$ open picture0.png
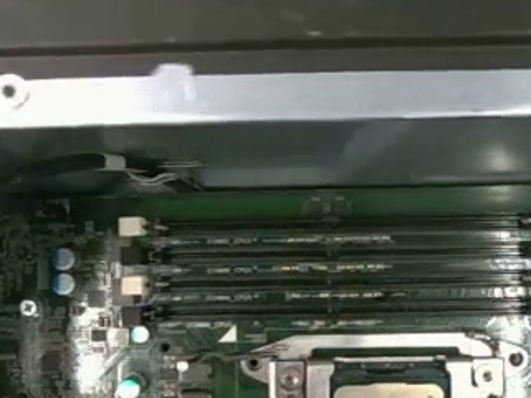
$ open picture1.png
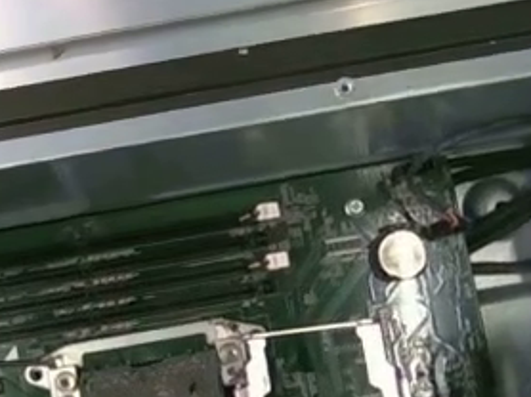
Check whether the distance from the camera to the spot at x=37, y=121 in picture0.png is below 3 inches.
No

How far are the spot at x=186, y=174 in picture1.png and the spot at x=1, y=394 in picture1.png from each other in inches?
distance from the spot at x=186, y=174 in picture1.png to the spot at x=1, y=394 in picture1.png is roughly 4.8 inches

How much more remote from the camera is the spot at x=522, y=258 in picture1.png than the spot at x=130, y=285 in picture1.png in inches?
With the spot at x=130, y=285 in picture1.png set to zero depth, the spot at x=522, y=258 in picture1.png sits at 1.9 inches.

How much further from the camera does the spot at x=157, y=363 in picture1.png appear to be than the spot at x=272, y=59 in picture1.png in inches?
Taking the spot at x=272, y=59 in picture1.png as the reference, the spot at x=157, y=363 in picture1.png is farther away by 5.0 inches.

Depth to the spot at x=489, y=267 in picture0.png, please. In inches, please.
The distance between the lens and the spot at x=489, y=267 in picture0.png is 9.3 inches.

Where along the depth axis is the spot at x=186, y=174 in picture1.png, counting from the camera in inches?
The camera depth at the spot at x=186, y=174 in picture1.png is 11.3 inches.

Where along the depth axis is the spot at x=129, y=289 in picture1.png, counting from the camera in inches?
The camera sees the spot at x=129, y=289 in picture1.png at a depth of 12.4 inches.

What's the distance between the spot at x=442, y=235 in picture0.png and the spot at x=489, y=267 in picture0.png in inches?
Measured in 3D, the distance from the spot at x=442, y=235 in picture0.png to the spot at x=489, y=267 in picture0.png is 0.8 inches.

